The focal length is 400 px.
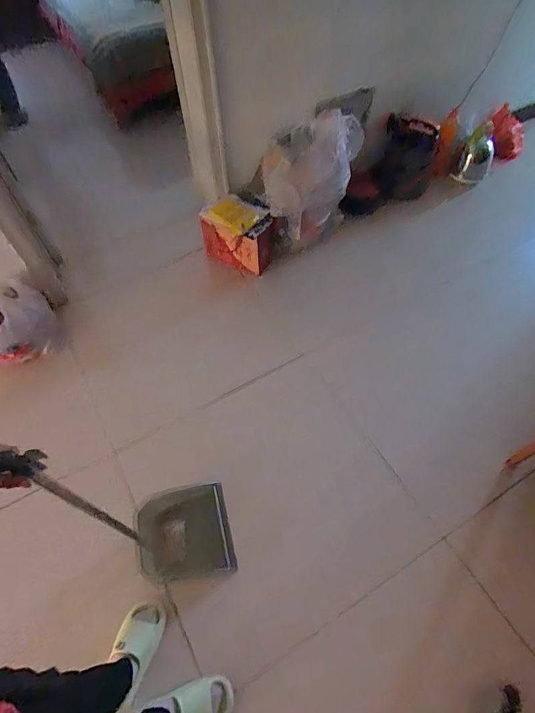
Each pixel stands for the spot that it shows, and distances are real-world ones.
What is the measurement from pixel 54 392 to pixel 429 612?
1.540m

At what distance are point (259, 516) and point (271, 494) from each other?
0.291 feet

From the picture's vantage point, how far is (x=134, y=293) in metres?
1.828

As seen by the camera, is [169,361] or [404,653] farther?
[169,361]

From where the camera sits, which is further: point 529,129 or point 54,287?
point 529,129

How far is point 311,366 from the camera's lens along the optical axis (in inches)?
67.31

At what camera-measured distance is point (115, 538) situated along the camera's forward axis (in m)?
1.162

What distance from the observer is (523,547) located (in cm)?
118.5

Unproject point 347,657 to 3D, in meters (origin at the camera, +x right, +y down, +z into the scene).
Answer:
(0.217, 0.820, 1.082)

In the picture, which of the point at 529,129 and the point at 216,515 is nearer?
the point at 216,515

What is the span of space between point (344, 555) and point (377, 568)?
10.3 centimetres

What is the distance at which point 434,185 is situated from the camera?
80.50 inches

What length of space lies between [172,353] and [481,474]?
1.516 metres

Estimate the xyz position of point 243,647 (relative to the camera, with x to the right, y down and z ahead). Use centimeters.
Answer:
(-6.5, 80.0, 109.2)

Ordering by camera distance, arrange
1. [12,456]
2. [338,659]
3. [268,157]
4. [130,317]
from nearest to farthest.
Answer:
[12,456]
[338,659]
[268,157]
[130,317]

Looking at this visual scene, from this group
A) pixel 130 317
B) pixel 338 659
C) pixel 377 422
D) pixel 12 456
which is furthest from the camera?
pixel 377 422

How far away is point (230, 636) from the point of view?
43.42 inches

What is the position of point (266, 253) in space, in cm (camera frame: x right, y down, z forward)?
(-0.6, -45.4, 174.9)

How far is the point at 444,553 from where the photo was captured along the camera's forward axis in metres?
1.195

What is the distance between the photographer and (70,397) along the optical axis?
5.363 feet

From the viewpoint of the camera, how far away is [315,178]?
1.529 meters

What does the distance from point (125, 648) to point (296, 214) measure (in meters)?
1.549

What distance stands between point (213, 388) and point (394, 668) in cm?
110.2
